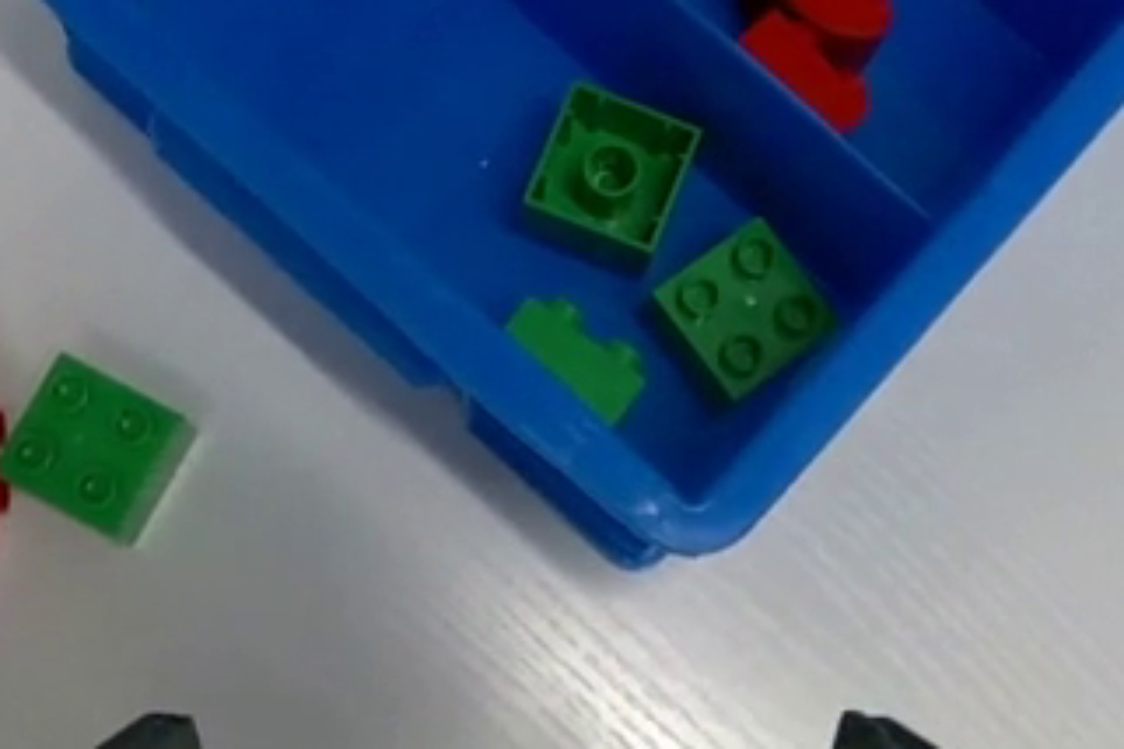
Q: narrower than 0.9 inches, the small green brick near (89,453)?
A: no
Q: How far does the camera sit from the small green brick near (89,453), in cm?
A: 30.4 centimeters
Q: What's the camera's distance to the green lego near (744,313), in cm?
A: 31.1 centimeters
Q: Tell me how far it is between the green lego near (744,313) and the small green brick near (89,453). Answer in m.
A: 0.149 meters
